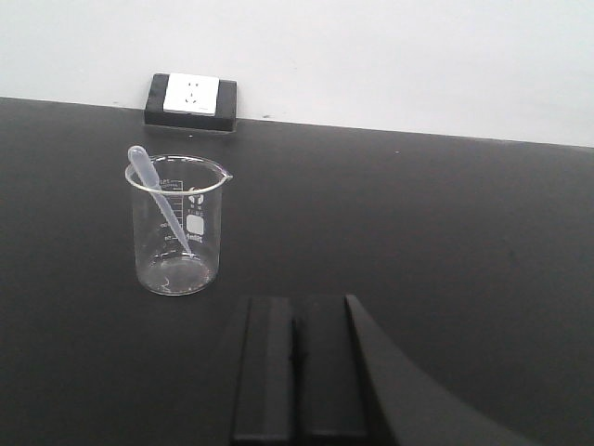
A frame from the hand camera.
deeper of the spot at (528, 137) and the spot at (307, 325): the spot at (528, 137)
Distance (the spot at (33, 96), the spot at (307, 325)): 894 mm
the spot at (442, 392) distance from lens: 81 mm
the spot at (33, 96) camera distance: 827 mm
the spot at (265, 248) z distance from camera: 451 mm
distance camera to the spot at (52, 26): 778 mm
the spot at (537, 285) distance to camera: 442 mm
